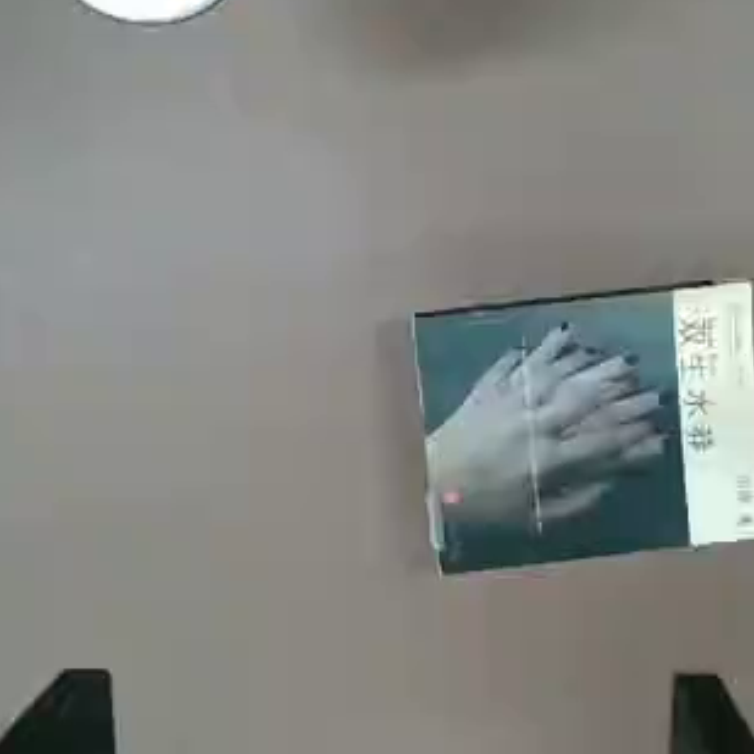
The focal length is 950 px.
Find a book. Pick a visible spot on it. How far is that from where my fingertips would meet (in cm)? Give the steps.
Where the fingertips would meet: pixel (398, 687), depth ≈ 15.6 cm
Book: pixel (586, 420), depth ≈ 58.8 cm
Ahead = object depth - fingertip depth = 58.8 - 15.6 = 43.2 cm
Right of the fingertips ≈ 9.4 cm
Down from the fingertips ≈ -2.5 cm
Total distance = √(ahead² + right² + down²) = √(43.2² + 9.4² + (-2.5)²) = 44.3 cm
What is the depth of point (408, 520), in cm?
62.8
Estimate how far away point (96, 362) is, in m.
0.616
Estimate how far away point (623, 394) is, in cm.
58.8
